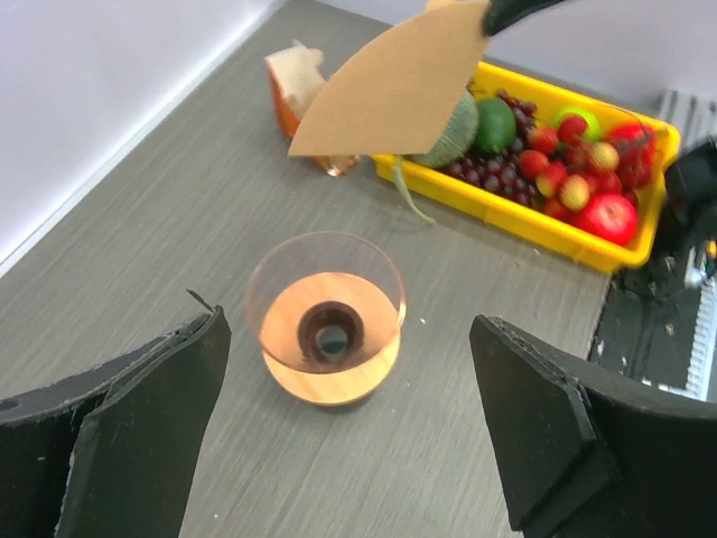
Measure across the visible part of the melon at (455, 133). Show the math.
Real size ≈ 9.1 cm
Edges: (428, 166), (477, 108)
Size in pixels = √((477 - 428)² + (166 - 108)²) = 76 px
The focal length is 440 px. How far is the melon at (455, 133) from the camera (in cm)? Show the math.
Distance from the camera = focal length · real size / size in pixels = 440 · 9.1 / 76 = 52.7 cm
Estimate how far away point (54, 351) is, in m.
0.521
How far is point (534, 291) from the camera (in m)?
0.552
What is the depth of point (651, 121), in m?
0.606
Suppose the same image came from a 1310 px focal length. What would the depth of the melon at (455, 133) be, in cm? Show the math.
Distance from the camera = focal length · real size / size in pixels = 1310 · 9.1 / 76 = 156.9 cm
